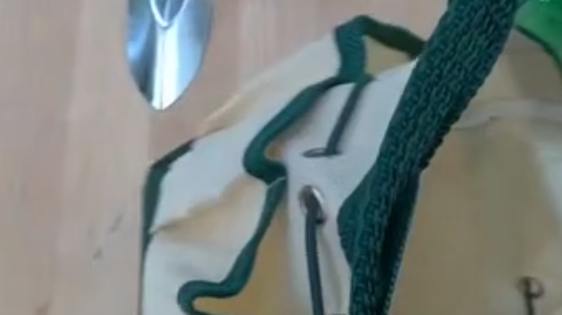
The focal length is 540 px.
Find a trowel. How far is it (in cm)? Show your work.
Location: (166, 37)
Opposite edges: (126, 23), (211, 23)
Span in pixels = 211 − 126 = 85 px
Actual span ≈ 4.9 cm
Depth = focal length × actual span / span in pixels = 540 × 4.9 / 85 = 31.1 cm
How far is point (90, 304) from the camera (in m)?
0.283
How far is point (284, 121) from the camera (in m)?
0.292
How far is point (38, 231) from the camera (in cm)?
29.0
